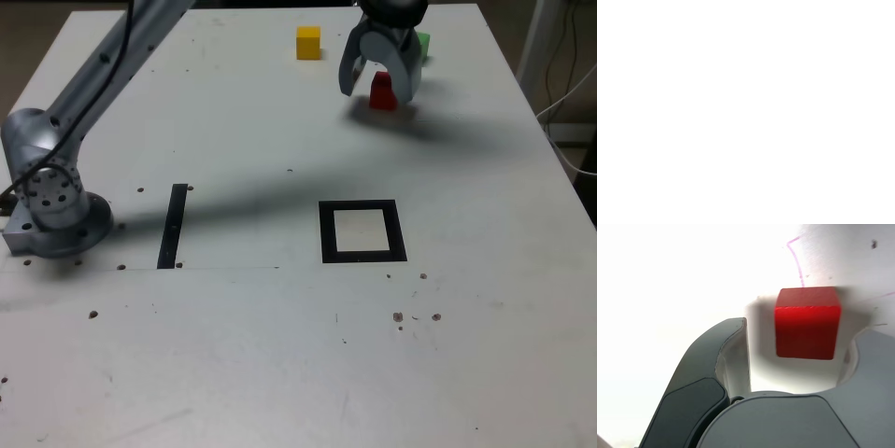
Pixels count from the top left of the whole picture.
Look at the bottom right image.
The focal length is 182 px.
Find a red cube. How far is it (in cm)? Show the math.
Pixel: (807, 322)
Edge pixels: (775, 323), (839, 323)
Apparent span = 839 - 775 = 64 px
Actual span ≈ 3.8 cm
Distance from the camera = focal length × actual span / apparent span = 182 × 3.8 / 64 = 10.8 cm
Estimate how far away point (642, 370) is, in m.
0.263
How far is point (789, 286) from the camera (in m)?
0.145
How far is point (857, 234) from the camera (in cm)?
11.6
